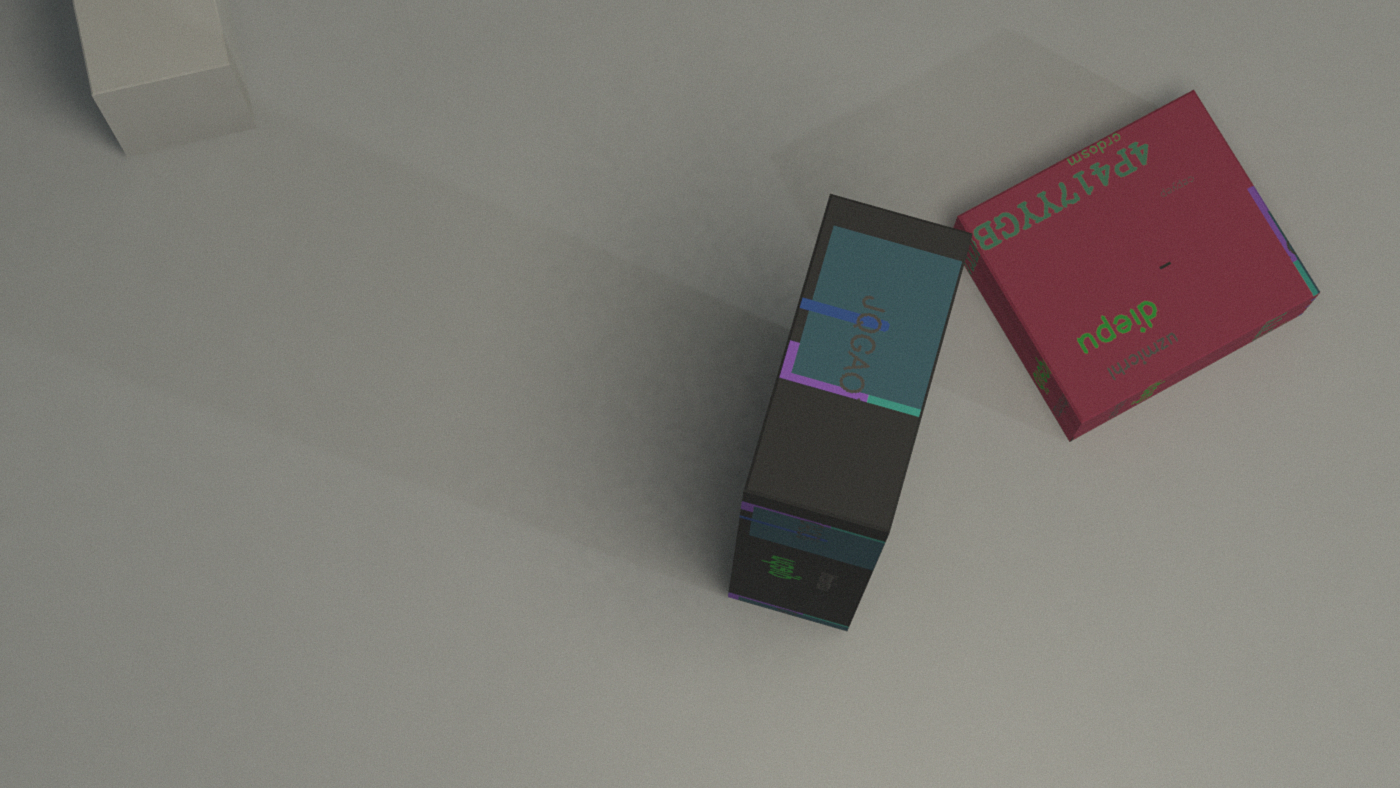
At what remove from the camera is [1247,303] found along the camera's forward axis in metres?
0.902

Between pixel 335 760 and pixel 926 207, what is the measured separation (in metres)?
0.261

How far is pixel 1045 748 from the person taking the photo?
0.898 metres

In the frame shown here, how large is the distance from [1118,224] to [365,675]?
277mm

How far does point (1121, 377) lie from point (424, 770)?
25.0cm

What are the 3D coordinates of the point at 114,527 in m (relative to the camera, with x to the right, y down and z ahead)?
(-0.186, 0.042, 0.910)

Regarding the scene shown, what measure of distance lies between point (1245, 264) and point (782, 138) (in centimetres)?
15.6

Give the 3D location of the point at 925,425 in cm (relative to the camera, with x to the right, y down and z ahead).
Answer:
(7.3, 1.0, 92.1)

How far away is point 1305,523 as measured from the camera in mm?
916

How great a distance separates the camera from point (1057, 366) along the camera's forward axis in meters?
0.897

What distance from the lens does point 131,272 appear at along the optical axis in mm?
929

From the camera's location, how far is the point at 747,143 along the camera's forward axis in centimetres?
94.2

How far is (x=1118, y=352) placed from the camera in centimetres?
89.8

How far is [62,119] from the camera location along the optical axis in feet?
3.087

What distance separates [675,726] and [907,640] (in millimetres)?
78

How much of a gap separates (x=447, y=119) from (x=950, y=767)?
267 millimetres

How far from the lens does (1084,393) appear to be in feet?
2.936

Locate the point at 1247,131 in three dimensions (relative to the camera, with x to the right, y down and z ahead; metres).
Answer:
(0.181, -0.087, 0.946)
